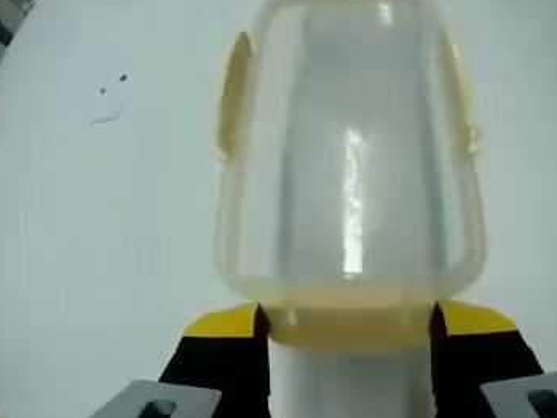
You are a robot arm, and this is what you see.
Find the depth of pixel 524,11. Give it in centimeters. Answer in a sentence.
The distance between the lens and pixel 524,11 is 22.6 centimeters.
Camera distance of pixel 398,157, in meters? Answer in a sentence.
Measured from the camera, pixel 398,157 is 0.216 meters away.
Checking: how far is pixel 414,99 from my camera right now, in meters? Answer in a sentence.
Along the camera's viewing axis, pixel 414,99 is 0.226 meters out.
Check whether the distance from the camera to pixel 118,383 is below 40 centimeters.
Yes.
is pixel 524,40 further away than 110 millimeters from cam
Yes.
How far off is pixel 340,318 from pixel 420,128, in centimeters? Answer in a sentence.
The actual distance between pixel 420,128 and pixel 340,318 is close to 15.8 centimeters.
